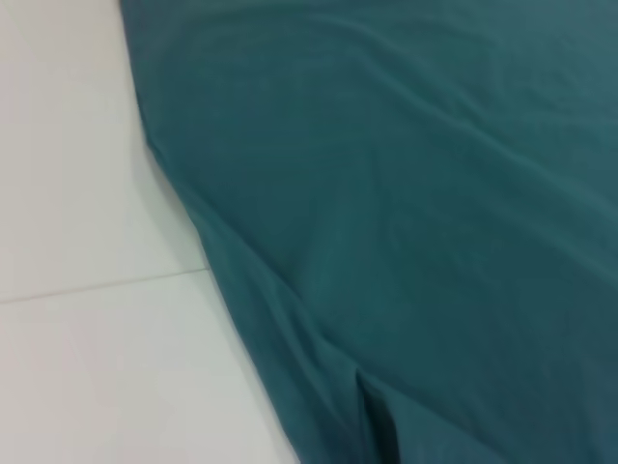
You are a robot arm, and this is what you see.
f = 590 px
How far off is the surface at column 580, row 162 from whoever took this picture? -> 39.5 centimeters, roughly.
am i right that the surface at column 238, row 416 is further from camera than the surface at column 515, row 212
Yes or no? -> no
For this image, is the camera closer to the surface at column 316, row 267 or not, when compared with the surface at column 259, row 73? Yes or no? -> yes
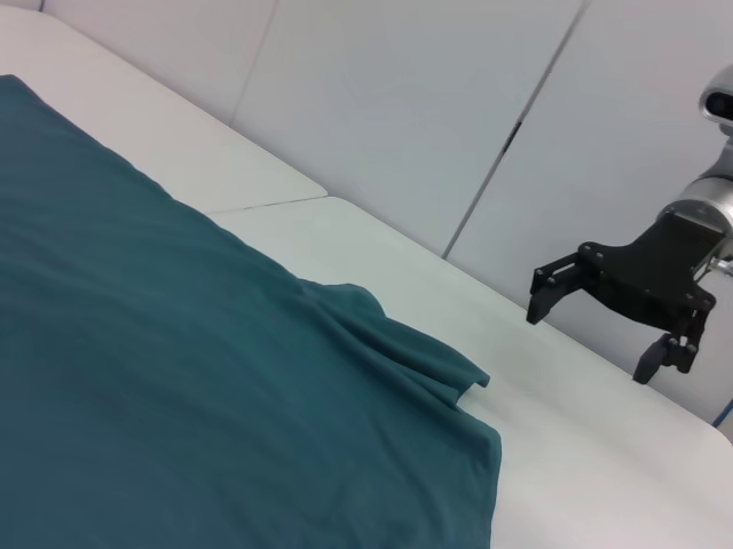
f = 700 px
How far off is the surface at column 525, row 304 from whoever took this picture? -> 88.7 centimeters, roughly.
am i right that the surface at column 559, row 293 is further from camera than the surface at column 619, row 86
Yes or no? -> no
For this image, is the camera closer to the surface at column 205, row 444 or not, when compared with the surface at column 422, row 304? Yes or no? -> yes
